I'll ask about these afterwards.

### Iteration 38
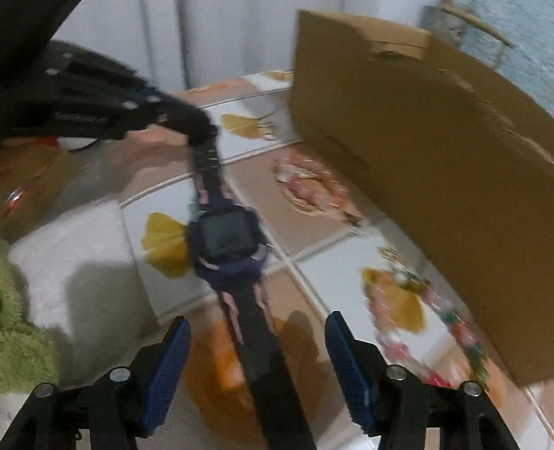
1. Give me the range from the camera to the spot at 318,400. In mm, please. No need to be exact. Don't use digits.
one hundred twenty-four millimetres

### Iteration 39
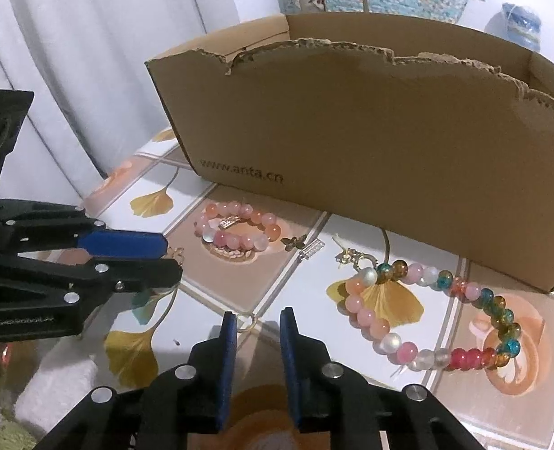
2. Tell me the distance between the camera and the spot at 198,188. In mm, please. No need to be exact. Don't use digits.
two hundred thirty-one millimetres
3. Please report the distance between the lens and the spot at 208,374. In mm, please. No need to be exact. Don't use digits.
seventy-three millimetres
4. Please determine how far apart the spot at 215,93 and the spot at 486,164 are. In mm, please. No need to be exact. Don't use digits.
one hundred fifty millimetres
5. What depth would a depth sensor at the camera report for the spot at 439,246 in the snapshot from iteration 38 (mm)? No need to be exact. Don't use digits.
one hundred eighty-one millimetres
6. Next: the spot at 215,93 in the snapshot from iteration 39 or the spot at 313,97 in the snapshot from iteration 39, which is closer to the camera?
the spot at 313,97 in the snapshot from iteration 39

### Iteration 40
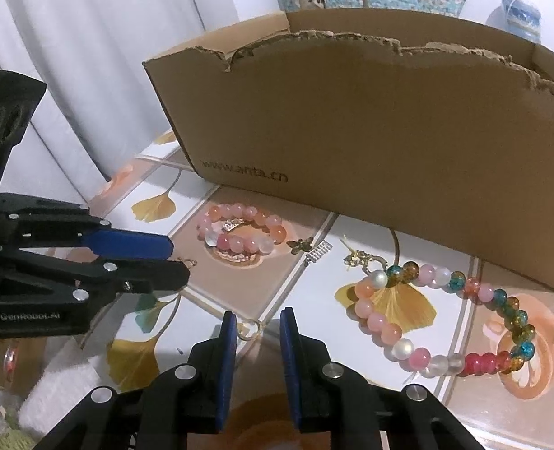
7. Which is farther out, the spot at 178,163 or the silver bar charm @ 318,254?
the spot at 178,163
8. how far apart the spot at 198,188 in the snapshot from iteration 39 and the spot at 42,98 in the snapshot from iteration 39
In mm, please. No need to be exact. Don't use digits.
one thousand ninety-five millimetres

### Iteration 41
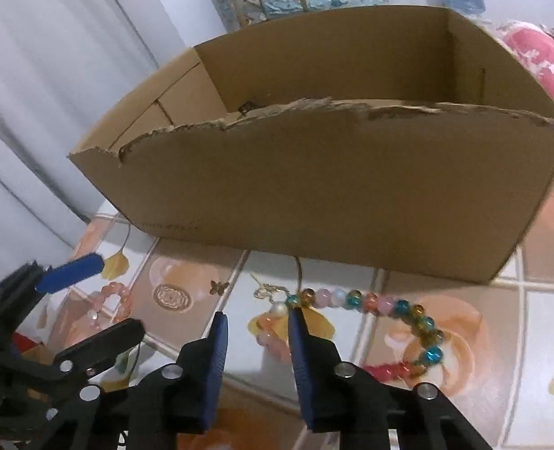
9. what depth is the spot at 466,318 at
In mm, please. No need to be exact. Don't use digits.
one hundred twenty-six millimetres
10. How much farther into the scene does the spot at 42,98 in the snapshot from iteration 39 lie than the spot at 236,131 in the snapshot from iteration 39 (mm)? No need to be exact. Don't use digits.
five hundred forty-nine millimetres

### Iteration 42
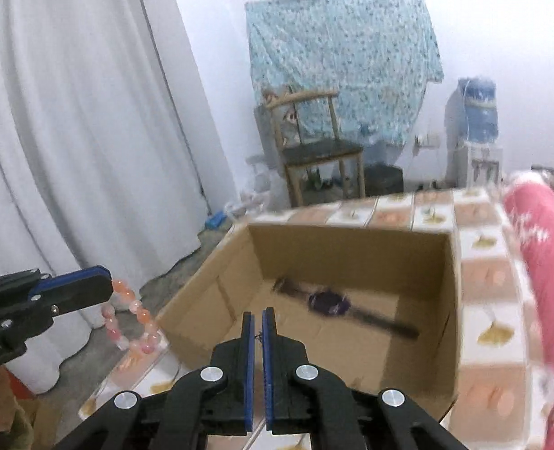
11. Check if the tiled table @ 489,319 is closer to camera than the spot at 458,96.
yes
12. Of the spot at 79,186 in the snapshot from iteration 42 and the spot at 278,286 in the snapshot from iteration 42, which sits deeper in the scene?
the spot at 79,186 in the snapshot from iteration 42
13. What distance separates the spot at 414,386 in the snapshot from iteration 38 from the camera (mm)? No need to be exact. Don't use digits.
sixty-four millimetres
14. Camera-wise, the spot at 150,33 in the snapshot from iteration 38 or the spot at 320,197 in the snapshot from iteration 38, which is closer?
the spot at 320,197 in the snapshot from iteration 38
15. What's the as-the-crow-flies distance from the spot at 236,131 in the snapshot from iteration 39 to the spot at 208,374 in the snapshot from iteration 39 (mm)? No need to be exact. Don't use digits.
one hundred forty-three millimetres
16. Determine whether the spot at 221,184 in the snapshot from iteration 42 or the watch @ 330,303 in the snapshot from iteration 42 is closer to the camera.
the watch @ 330,303 in the snapshot from iteration 42
